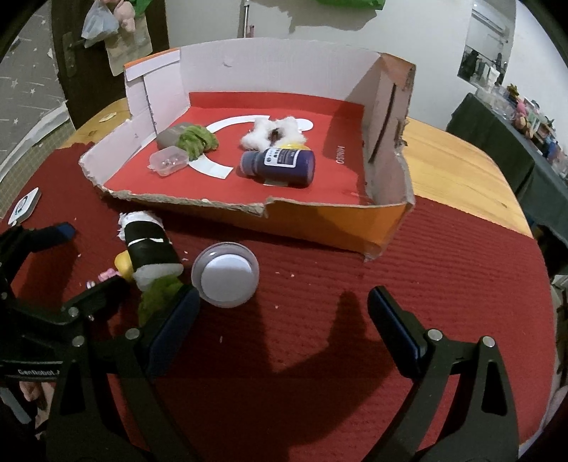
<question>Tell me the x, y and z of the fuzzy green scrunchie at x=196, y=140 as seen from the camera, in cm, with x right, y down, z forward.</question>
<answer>(-8.5, -8.6, 19.1)</answer>
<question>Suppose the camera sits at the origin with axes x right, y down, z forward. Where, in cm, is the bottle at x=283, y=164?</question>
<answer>(0.0, -4.8, 16.1)</answer>
